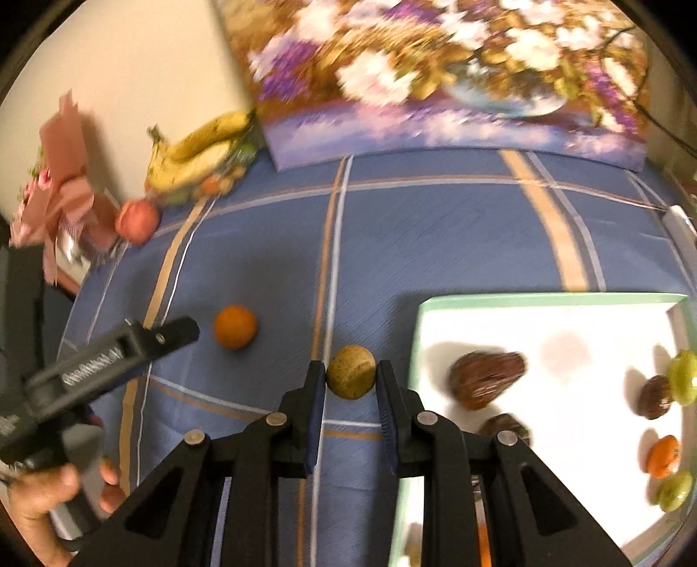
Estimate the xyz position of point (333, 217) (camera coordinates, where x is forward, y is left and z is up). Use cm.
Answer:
(25.1, 1.3, 7.9)

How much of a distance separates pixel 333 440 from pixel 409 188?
23.3cm

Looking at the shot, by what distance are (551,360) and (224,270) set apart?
11.87 inches

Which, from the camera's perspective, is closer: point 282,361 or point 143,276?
point 282,361

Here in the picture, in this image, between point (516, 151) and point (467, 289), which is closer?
point (467, 289)

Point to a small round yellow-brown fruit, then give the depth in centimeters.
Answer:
[350,371], 11.3 centimeters

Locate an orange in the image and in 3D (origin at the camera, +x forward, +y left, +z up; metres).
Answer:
(235, 326), at (0.194, 0.087, -0.021)

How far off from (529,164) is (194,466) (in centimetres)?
37.4

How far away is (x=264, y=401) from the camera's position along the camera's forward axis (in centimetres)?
18.3

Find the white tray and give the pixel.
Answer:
(549,301)

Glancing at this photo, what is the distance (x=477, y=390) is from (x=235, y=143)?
0.399 metres

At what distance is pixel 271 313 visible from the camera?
217mm

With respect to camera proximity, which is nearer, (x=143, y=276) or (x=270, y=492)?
(x=270, y=492)

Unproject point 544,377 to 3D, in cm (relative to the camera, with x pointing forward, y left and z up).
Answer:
(13.9, -13.4, -5.3)

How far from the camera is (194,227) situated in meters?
0.319

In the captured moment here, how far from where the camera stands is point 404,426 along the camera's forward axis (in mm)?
75

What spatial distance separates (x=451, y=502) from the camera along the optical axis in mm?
44

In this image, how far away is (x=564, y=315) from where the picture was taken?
149mm

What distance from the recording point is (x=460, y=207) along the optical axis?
22.0 cm

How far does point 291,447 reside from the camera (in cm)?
6.9
